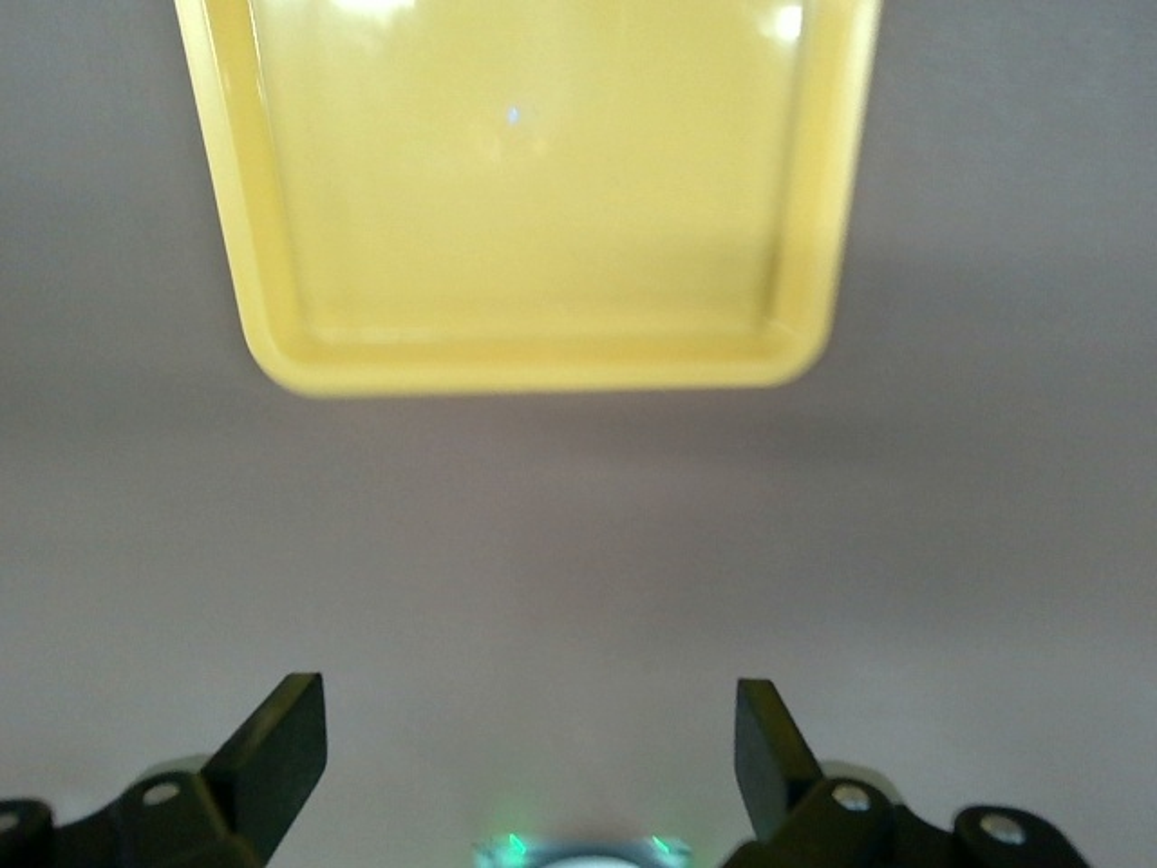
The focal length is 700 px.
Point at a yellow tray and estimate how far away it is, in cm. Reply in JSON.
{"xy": [479, 194], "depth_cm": 39.3}
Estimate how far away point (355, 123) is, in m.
0.373
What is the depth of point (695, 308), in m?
0.429
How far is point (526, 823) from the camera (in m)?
0.615
